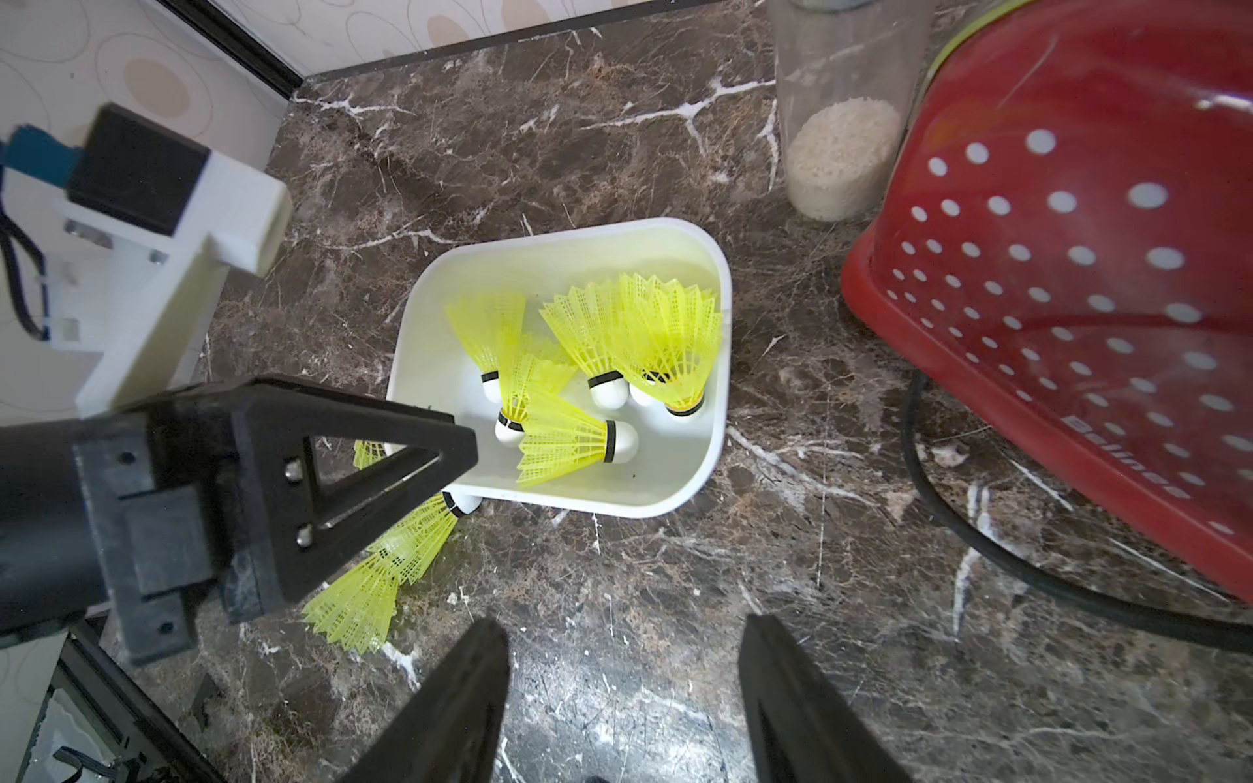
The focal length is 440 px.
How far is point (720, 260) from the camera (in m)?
0.241
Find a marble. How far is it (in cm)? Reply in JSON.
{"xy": [607, 123], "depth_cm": 38.0}
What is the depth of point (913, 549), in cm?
23.5
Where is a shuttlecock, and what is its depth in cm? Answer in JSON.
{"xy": [568, 442], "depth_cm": 28.8}
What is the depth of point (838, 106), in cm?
21.3
